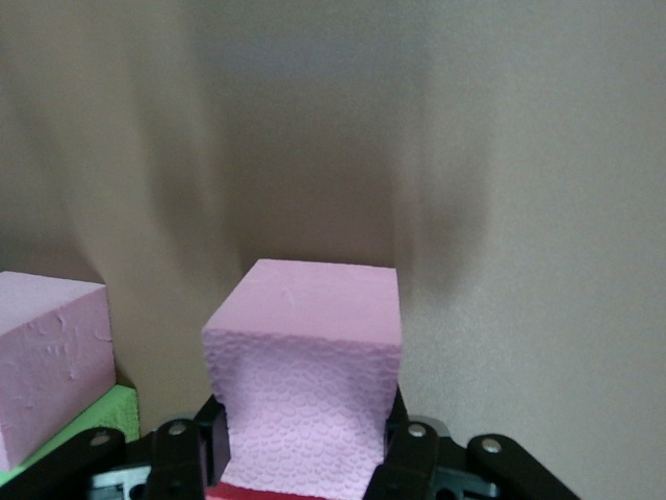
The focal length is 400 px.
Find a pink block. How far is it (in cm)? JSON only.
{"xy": [302, 343], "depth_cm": 11.6}
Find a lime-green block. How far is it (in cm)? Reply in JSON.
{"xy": [114, 410], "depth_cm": 20.5}
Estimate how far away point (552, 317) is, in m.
0.171
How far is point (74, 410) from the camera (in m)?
0.192
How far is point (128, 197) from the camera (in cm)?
18.5
